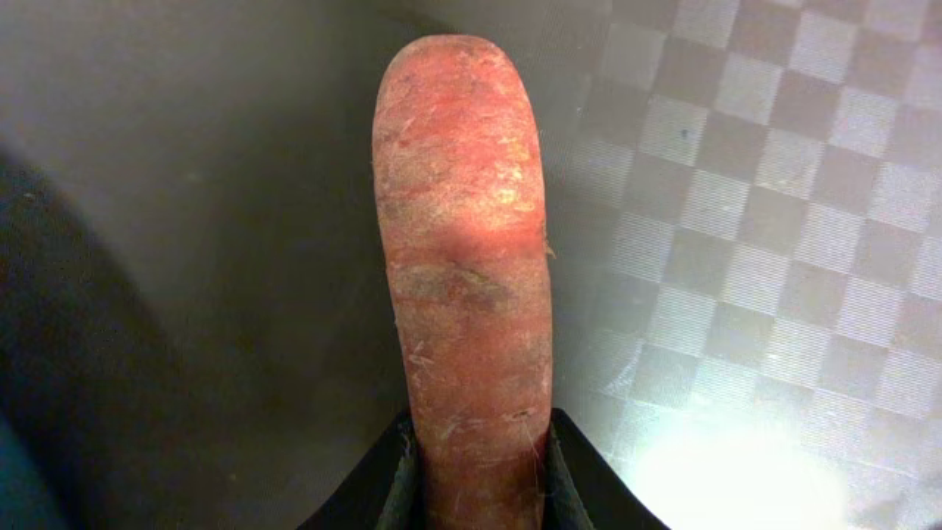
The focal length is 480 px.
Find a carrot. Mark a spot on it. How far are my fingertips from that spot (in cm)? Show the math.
Where the fingertips would meet: at (469, 435), depth ~ 9.5 cm
Carrot: at (457, 146), depth ~ 7.2 cm
Forward = object depth - fingertip depth = 7.2 - 9.5 = -2.3 cm
Right of the fingertips ~ -0.2 cm
Down from the fingertips ~ -5.2 cm
Distance = sqrt(forward**2 + right**2 + down**2) = sqrt((-2.3)**2 + (-0.2)**2 + (-5.2)**2) = 5.7 cm
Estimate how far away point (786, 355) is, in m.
0.100
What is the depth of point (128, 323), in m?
0.099
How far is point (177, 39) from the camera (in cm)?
9.8
